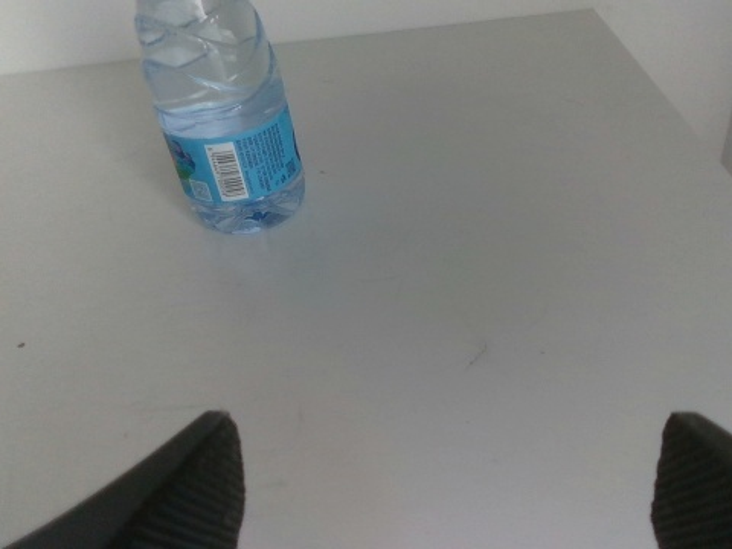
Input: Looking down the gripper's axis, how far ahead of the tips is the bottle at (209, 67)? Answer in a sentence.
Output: Counting only the direction the gripper points, the bottle at (209, 67) is ahead of the jaw tips by 24 cm.
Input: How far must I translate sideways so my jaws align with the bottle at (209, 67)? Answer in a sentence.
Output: Centering the tool tip on the bottle at (209, 67) calls for a sideways translation of 10 cm left.
